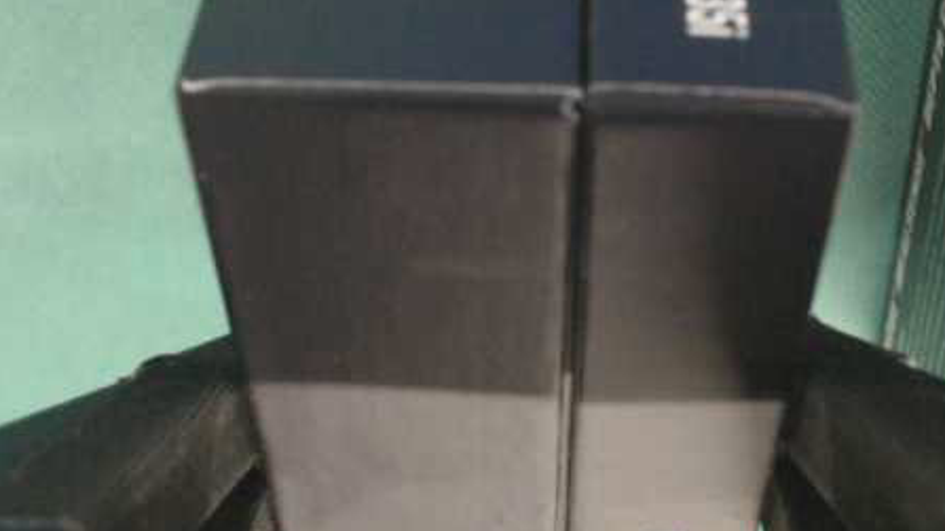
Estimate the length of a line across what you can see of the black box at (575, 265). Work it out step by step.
True size ≈ 4.6 cm
Edges: (218, 265), (819, 265)
Apparent size = 819 - 218 = 601 px
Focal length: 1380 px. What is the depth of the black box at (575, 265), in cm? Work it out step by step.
Distance from the camera = focal length · true size / apparent size = 1380 · 4.6 / 601 = 10.6 cm
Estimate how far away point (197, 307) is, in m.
0.277
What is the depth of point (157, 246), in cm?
27.0
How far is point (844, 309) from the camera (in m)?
0.265
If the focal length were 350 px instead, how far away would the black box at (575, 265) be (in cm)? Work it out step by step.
Distance from the camera = focal length · true size / apparent size = 350 · 4.6 / 601 = 2.7 cm
